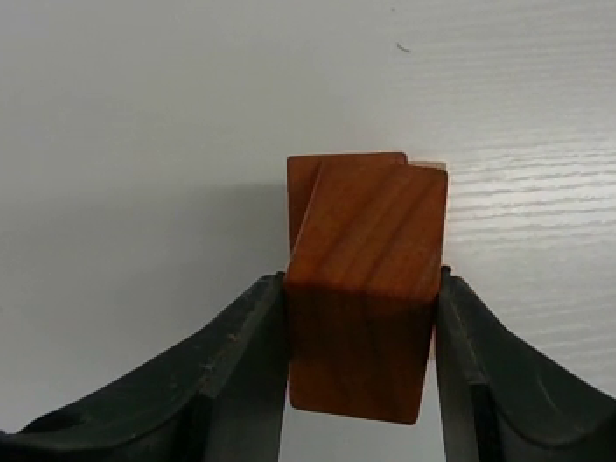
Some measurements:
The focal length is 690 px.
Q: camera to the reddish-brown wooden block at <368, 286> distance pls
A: 13.4 cm
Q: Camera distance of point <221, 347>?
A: 10.5 cm
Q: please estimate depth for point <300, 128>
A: 27.2 cm
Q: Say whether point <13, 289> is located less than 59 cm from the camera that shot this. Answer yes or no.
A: yes
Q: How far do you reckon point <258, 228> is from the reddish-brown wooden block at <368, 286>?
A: 14.5 cm
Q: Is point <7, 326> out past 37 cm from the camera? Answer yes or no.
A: no
